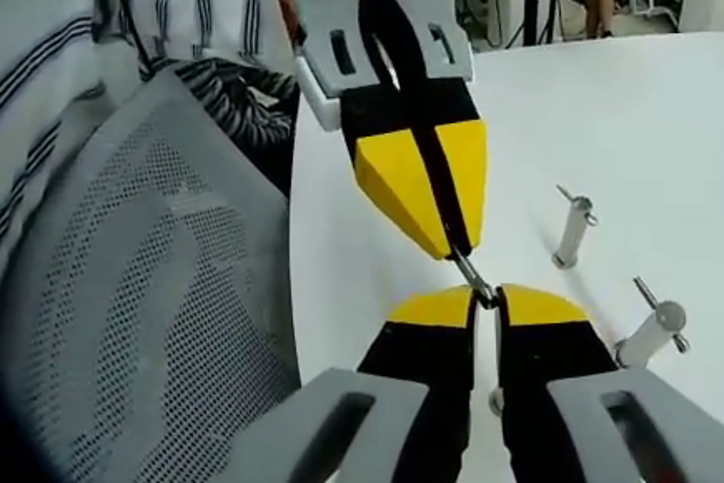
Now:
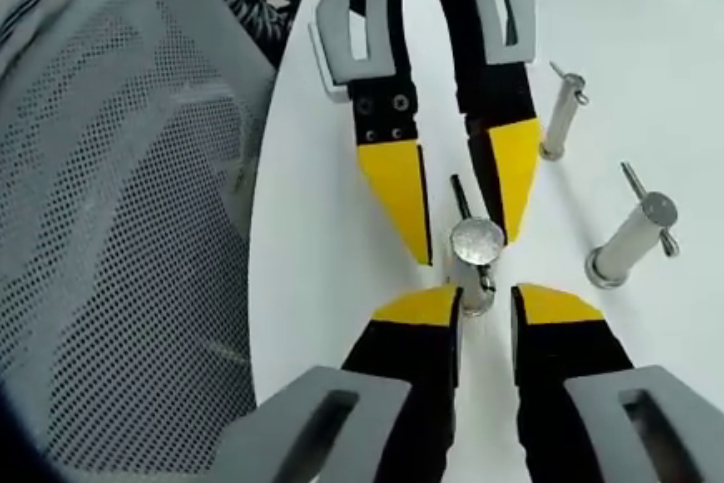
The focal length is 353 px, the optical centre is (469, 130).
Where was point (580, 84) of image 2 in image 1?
[587, 206]
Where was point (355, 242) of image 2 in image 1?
hidden
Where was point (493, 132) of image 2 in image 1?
moved
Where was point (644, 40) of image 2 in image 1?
[634, 118]
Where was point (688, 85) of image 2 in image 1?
[680, 158]
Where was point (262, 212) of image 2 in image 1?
[304, 348]
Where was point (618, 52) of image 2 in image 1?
[611, 138]
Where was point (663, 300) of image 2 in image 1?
[680, 371]
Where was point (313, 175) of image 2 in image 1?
[347, 310]
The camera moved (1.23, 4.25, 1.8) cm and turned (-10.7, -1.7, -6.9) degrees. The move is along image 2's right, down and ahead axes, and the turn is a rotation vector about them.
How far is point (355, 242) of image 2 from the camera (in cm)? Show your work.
In image 1: hidden, so can't triangulate
Depth by eye: about 18.4 cm
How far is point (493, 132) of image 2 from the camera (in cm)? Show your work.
In image 1: it moved, so can't triangulate
Depth by eye: about 12.7 cm
